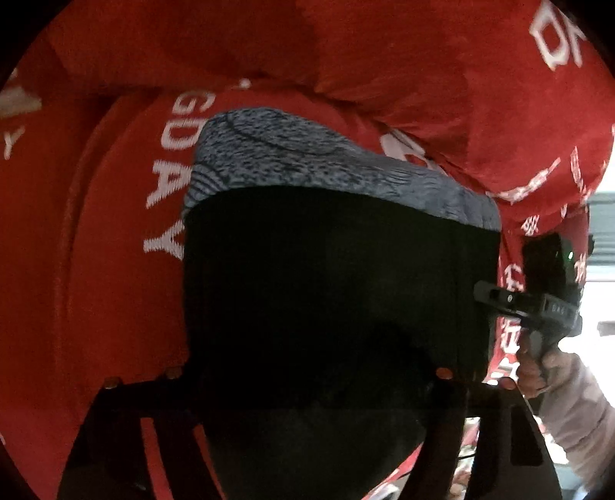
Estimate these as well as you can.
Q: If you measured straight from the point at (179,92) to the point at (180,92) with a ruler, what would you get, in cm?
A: 0.1
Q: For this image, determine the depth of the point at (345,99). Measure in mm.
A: 189
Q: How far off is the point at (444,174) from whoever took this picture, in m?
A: 0.292
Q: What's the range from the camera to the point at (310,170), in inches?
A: 4.9
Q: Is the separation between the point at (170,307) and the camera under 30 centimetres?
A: Yes.
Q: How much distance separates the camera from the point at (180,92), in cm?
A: 13.3
